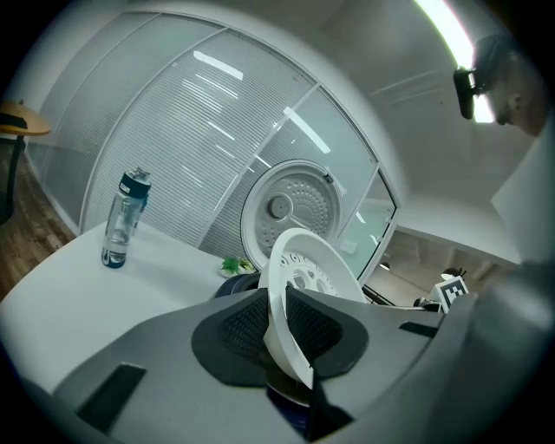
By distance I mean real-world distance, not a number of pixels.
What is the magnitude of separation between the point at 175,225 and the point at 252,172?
0.664 metres

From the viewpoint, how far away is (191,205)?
0.803 m

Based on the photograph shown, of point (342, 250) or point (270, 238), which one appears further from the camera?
point (342, 250)

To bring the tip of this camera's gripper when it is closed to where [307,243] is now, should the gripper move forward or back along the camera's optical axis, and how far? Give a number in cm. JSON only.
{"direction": "forward", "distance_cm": 8.1}

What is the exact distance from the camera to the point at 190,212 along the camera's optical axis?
808 mm

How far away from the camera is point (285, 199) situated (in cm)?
28.6

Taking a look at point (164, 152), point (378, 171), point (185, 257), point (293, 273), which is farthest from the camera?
point (378, 171)

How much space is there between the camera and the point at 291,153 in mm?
948

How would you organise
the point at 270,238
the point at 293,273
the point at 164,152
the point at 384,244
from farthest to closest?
the point at 384,244 → the point at 164,152 → the point at 270,238 → the point at 293,273

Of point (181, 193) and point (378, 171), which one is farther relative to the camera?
point (378, 171)

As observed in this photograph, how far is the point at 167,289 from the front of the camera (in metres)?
0.286

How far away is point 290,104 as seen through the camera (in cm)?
85.3

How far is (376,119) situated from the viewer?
3.740 ft

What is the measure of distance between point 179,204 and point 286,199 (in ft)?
2.725

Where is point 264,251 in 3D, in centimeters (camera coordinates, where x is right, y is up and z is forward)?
(-2.3, -6.5, 29.2)

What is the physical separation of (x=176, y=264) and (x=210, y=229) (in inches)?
19.73

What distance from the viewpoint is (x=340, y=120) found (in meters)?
1.015

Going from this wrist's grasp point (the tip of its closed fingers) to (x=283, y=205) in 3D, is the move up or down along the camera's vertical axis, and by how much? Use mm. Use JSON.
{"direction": "up", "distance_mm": 94}

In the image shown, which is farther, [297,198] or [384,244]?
[384,244]

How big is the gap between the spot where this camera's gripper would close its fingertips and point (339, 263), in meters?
0.151

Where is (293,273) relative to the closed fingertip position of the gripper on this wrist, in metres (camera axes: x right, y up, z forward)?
(0.015, -0.011, 0.050)

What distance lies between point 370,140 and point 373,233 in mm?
1200

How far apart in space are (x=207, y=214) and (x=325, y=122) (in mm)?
1267

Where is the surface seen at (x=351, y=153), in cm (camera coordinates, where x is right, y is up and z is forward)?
(77.1, 70.1, 112.5)

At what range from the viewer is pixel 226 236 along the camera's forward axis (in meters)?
0.929

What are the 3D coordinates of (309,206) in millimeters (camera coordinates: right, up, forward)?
(85, 41, 320)

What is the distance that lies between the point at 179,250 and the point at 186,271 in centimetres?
14.3
